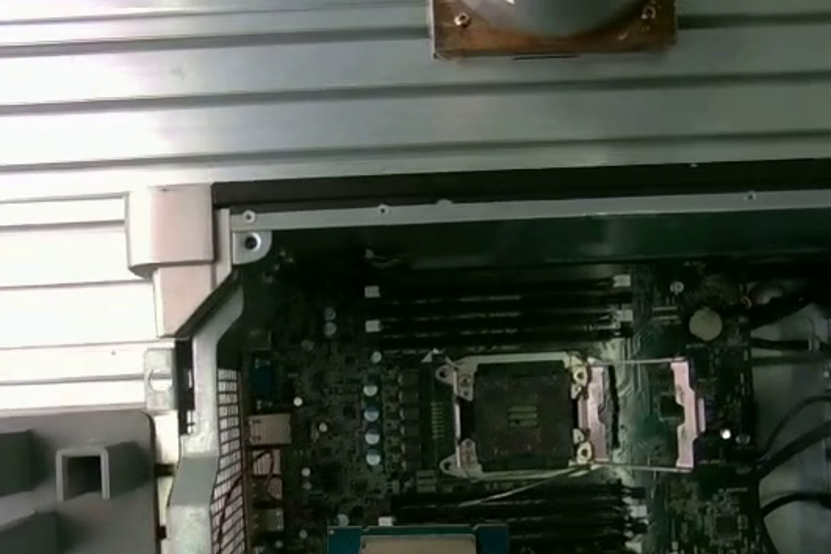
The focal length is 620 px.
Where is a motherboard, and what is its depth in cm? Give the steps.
Location: (567, 406)
Endpoints: (250, 465), (748, 475)
Size in the image = √((748 − 250)² + (475 − 465)²) = 498 px
Physical size ≈ 29.9 cm
Depth = focal length × physical size / size in the image = 620 × 29.9 / 498 = 37.2 cm
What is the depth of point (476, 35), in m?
0.40
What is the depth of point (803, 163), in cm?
22.9
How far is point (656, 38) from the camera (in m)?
0.40
